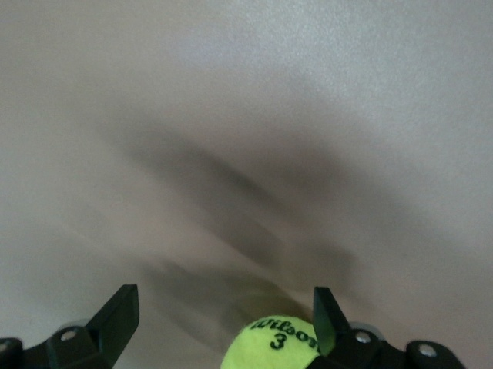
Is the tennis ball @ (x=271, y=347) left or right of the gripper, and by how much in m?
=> 0.022 m to the right.
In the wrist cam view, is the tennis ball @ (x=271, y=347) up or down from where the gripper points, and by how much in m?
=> 0.019 m down.
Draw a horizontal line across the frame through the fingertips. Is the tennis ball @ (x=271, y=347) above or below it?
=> Below.
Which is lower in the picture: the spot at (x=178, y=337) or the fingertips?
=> The spot at (x=178, y=337).
